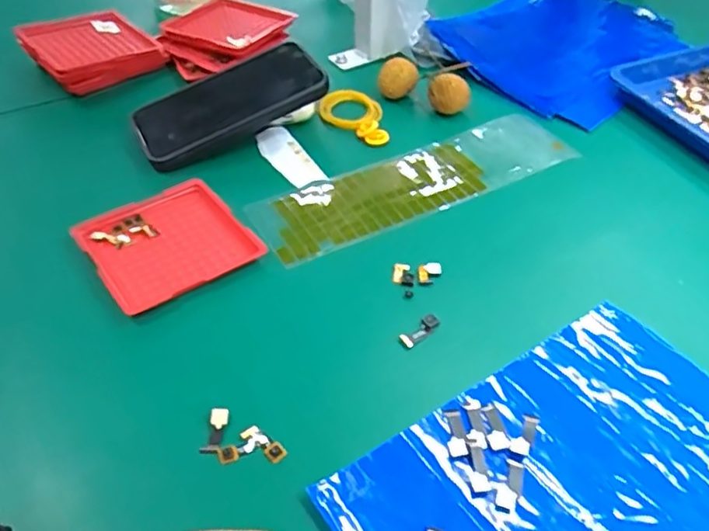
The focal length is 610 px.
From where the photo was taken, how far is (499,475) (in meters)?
0.310

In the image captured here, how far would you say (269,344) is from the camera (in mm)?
411

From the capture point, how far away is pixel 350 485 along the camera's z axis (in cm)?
30.8

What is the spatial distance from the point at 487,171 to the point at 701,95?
238mm

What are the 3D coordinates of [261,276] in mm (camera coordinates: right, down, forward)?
(-62, 8, 406)

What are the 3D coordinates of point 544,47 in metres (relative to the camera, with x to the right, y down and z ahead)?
(0.201, -0.231, 0.641)

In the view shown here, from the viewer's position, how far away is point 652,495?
0.304 metres

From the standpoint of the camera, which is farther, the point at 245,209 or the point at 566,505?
the point at 245,209

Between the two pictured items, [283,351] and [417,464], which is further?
[283,351]

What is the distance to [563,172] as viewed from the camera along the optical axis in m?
0.496

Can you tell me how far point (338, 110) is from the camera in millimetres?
549

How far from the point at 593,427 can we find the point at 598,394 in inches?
0.89

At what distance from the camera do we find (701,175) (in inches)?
20.29

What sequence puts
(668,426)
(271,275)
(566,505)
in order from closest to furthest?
(566,505)
(668,426)
(271,275)

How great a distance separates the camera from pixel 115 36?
0.596 meters

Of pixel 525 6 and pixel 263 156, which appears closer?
pixel 263 156

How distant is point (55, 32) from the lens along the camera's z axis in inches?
22.79

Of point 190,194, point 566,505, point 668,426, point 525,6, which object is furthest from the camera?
point 525,6

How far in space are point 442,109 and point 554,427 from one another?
12.28 inches

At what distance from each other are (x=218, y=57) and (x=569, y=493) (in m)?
0.471

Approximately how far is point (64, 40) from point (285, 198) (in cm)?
30.9

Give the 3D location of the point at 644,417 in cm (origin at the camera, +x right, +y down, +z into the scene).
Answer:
(16.1, 8.4, 33.6)

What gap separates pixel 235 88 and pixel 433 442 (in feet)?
1.093
